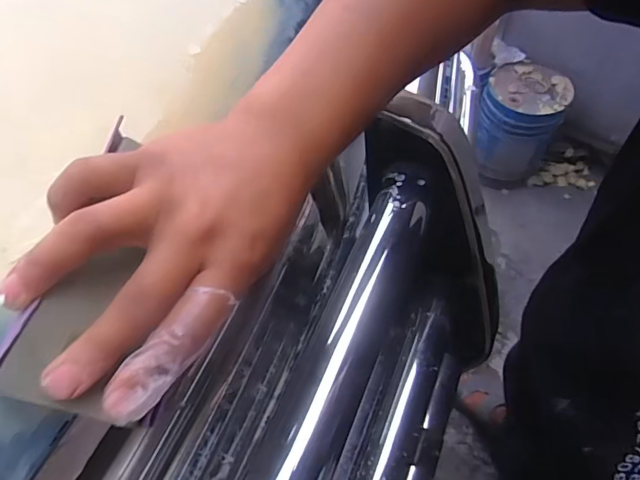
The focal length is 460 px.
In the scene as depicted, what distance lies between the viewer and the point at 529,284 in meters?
1.43

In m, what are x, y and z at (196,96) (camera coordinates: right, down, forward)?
(-0.080, -0.093, 0.300)

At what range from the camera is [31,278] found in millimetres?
191

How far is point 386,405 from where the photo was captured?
0.44m

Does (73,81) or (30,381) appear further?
(73,81)

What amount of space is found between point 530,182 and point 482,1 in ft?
5.10

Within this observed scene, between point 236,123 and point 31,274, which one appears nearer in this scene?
point 31,274

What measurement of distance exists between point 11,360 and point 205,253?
0.09 metres

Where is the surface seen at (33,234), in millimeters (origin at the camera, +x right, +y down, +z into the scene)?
(-142, -3, 228)

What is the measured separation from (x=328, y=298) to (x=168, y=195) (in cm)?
37.0

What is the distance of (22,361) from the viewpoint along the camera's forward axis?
0.638 ft

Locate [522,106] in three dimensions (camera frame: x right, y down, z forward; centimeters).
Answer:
(65.1, -42.9, 148.3)

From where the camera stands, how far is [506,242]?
151.6 centimetres

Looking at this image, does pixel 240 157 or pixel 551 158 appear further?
pixel 551 158

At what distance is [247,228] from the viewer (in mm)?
214

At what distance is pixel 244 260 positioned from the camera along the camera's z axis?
0.21 meters

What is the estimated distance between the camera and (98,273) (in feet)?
0.69

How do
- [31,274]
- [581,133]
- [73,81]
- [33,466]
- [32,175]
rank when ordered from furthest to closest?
[581,133]
[73,81]
[32,175]
[33,466]
[31,274]

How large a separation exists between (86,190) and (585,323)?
32.3 cm

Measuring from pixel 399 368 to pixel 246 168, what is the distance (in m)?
0.31

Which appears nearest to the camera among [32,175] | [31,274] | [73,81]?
[31,274]

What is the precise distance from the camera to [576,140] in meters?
1.68

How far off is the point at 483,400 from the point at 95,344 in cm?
119.4
